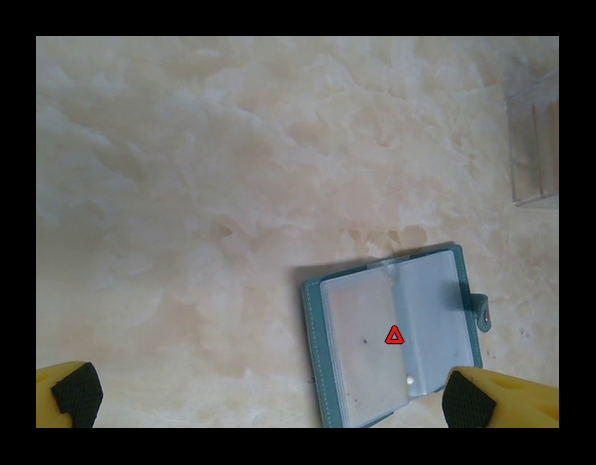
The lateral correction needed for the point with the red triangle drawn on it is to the right.
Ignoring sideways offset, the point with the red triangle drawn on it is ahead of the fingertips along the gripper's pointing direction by 12.3 centimetres.
